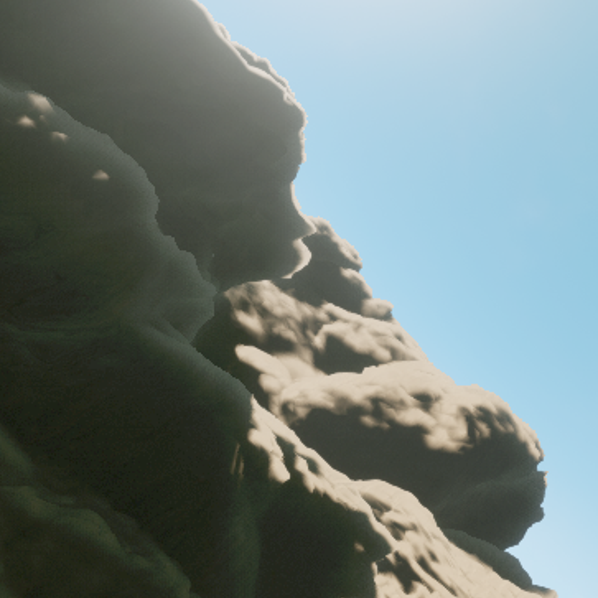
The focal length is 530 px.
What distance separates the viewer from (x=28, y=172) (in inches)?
1032

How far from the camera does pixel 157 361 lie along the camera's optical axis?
3229 cm

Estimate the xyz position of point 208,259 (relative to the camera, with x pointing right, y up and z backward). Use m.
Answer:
(-8.91, 4.15, -52.97)

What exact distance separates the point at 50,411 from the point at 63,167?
12.7 metres

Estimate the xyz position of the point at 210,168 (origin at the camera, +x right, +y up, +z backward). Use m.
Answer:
(-8.48, 12.69, -50.44)

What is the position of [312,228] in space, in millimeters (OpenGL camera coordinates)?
(1762, 9205, -66293)

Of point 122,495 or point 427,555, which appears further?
point 427,555

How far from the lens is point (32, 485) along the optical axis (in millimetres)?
25474

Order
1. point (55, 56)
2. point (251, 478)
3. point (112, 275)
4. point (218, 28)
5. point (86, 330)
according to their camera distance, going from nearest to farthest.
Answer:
point (112, 275) < point (86, 330) < point (251, 478) < point (55, 56) < point (218, 28)

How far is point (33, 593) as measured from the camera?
21224 millimetres

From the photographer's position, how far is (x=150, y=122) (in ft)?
141

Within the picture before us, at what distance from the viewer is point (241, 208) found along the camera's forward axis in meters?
56.9

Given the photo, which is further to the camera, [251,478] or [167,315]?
[167,315]

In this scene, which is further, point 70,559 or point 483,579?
point 483,579

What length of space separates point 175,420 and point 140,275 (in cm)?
878

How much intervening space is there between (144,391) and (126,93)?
2591 centimetres

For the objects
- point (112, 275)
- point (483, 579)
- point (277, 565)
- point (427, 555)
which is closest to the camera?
point (112, 275)

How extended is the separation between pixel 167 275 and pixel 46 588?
18705mm

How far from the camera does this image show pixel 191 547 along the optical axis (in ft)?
98.9

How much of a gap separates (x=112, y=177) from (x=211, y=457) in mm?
16833

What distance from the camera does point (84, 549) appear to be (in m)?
24.1

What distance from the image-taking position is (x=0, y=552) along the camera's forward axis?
69.0ft

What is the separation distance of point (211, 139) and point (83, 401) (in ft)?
92.5
